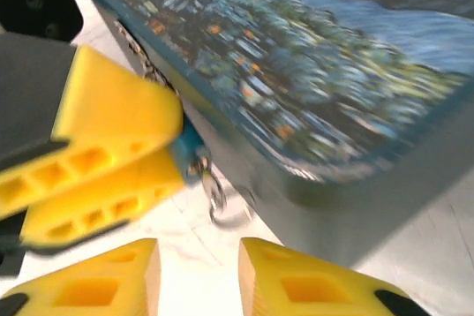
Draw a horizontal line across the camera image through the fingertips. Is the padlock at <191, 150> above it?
yes
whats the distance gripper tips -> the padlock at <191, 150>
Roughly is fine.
approx 0.03 m
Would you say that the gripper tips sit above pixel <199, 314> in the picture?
yes
